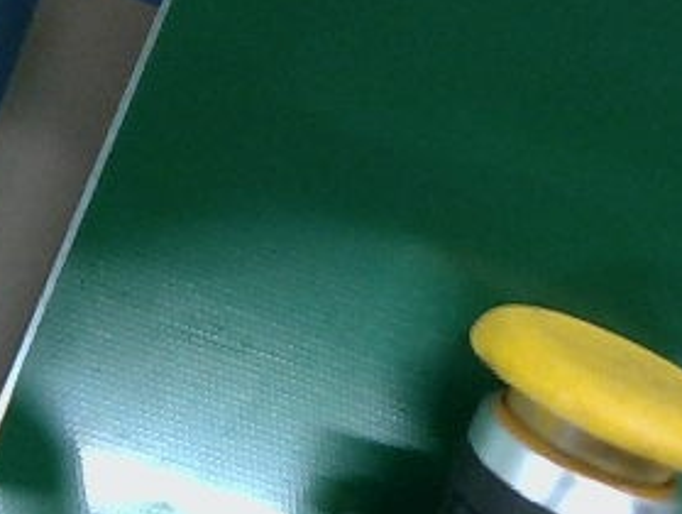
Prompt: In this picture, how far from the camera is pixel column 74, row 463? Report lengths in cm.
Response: Depth: 16.0 cm.

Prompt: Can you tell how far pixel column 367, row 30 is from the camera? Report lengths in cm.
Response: It's about 15.1 cm away.

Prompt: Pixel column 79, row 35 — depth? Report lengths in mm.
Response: Its depth is about 215 mm.

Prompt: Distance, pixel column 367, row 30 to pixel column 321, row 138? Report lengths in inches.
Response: It comes to 0.6 in.

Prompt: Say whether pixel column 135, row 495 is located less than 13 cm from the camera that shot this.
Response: No.

